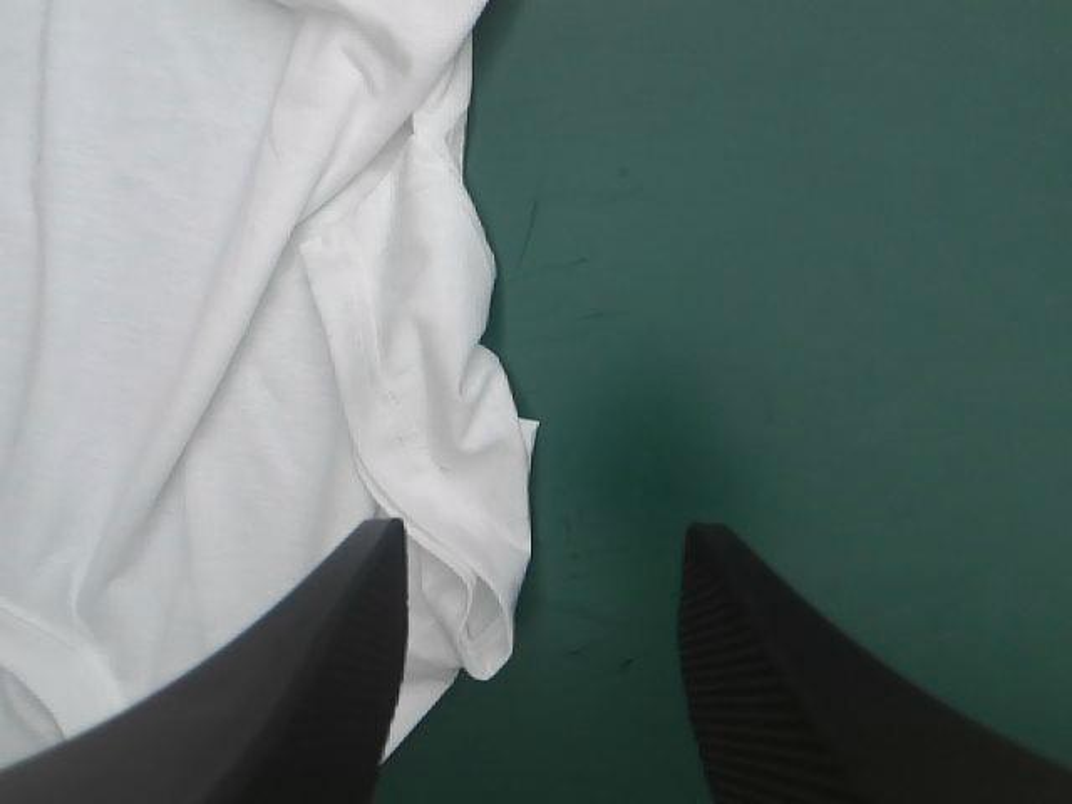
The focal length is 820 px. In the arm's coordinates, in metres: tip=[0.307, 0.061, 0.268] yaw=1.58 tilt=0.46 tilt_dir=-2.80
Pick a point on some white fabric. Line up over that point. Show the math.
White fabric: pixel (247, 268)
Going straight down, the gripper lands at: (615, 487)
Error right in the image ≈ -0.141 m
Error up in the image ≈ 0.080 m
Image right, in the arm's axes = (cos(yaw), sin(yaw)) = (cos(1.58), sin(1.58)) = (-0.009, 1.000)
Image up, in the arm's axes = (-sin(yaw), cos(yaw)) = (-1.000, -0.009)
Move = error right × image right + error up × image up = -0.141 × (-0.009, 1.000) + 0.080 × (-1.000, -0.009) = (-0.079, -0.142) m
New position = tip + move = (0.307, 0.061) + (-0.079, -0.142) = (0.228, -0.081) m
Distance to move = √((-0.079)² + (-0.142)²) = 0.162 m
Lined up before moving (within 0.02 m)? 0.162 ≥ 0.02, so no
